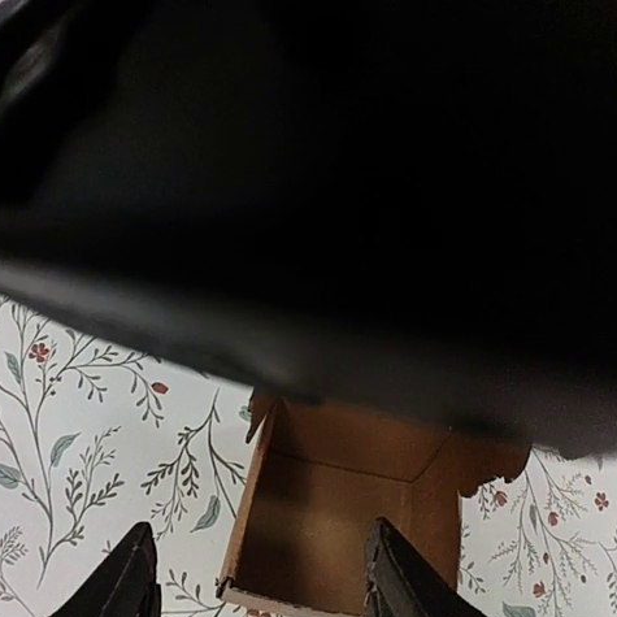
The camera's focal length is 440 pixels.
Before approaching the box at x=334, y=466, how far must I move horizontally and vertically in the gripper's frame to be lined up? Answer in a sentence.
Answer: The alignment correction needed for the box at x=334, y=466 in the gripper frame is 0.049 meters right and 0.116 meters down.
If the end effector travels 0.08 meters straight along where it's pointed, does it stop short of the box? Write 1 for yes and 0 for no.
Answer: 1
